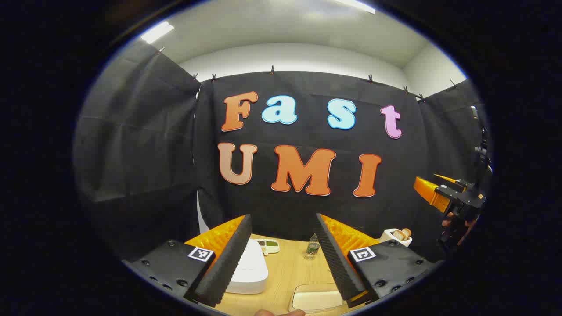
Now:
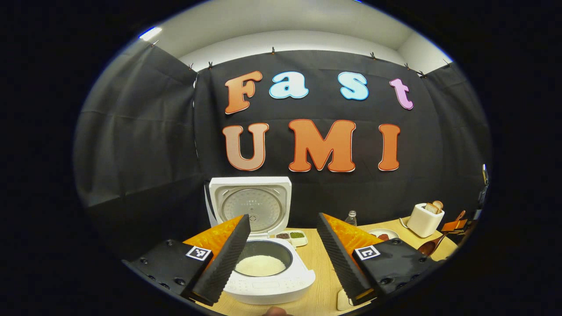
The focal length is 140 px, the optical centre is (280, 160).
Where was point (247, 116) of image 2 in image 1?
[240, 135]
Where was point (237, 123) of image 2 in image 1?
[231, 140]
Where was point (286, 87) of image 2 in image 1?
[277, 112]
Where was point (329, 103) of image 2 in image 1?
[314, 131]
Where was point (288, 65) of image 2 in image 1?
[283, 87]
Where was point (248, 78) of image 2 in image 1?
[245, 98]
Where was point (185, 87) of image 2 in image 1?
[188, 98]
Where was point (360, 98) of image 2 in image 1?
[345, 127]
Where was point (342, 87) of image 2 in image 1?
[330, 115]
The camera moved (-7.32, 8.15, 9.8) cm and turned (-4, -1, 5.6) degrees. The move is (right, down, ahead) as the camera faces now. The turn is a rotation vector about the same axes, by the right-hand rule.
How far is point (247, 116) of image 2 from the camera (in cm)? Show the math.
Match in image 1: (240, 135)
Lens distortion: too large to triangulate
Depth ~ 81.7 cm
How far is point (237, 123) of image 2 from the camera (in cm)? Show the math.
Match in image 1: (231, 140)
Lens distortion: too large to triangulate
Depth ~ 84.3 cm
